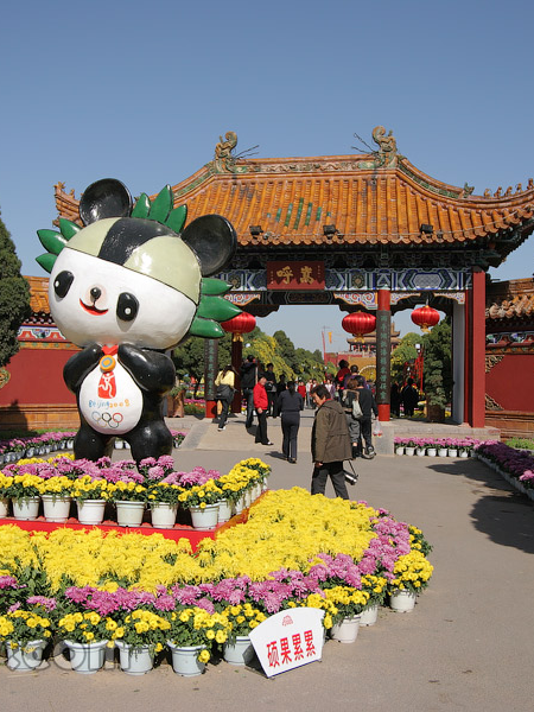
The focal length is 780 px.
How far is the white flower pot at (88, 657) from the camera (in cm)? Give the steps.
Edges: (64, 641), (108, 641)
Real size: about 24.6 cm
Size in the image = 108 - 64 = 44 px
Distance = focal length * real size / size in the image = 780 * 24.6 / 44 = 436.1 cm
